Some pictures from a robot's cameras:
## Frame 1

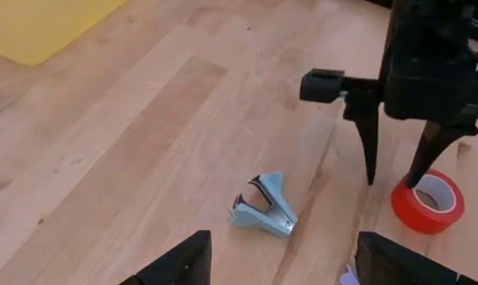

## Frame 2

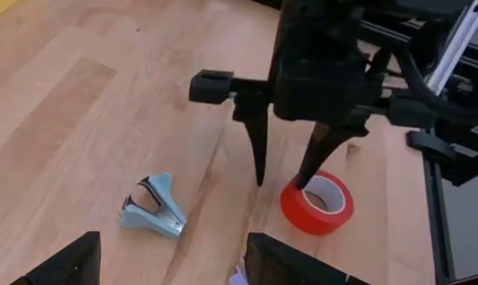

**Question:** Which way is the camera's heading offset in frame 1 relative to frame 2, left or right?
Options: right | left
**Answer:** left

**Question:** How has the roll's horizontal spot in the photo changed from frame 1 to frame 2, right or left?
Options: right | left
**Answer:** left

